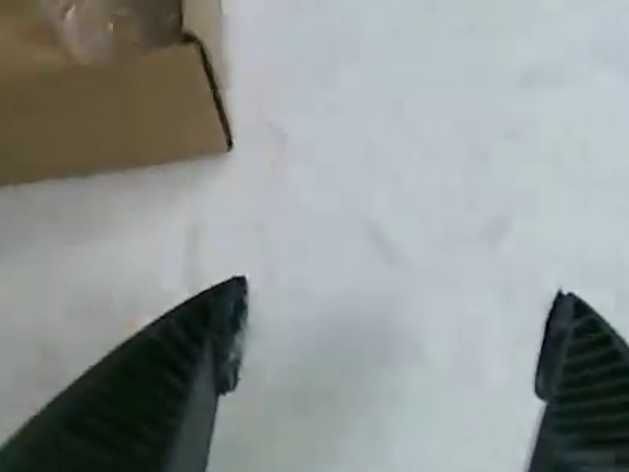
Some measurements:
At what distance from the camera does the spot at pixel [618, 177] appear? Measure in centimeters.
About 23.8cm.

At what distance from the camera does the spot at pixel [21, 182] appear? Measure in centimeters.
About 24.2cm.

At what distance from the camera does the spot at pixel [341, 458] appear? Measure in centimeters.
About 19.6cm.

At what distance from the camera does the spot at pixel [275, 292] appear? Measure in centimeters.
About 21.7cm.

